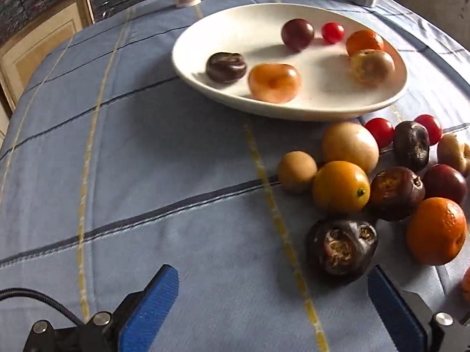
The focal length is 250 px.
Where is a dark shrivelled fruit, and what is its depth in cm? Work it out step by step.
Pixel: (341, 250)
Endpoints: (342, 218), (342, 282)
Apparent span = 282 − 218 = 64 px
Physical span ≈ 3.8 cm
Depth = focal length × physical span / apparent span = 250 × 3.8 / 64 = 14.8 cm
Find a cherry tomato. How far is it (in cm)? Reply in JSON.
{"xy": [332, 33], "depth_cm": 25.3}
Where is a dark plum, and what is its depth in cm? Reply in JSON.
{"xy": [297, 34], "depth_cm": 22.8}
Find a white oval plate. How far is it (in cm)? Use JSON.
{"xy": [212, 31], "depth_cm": 25.0}
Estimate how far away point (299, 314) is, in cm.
14.0
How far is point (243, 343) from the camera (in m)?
0.13
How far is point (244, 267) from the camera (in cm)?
15.3
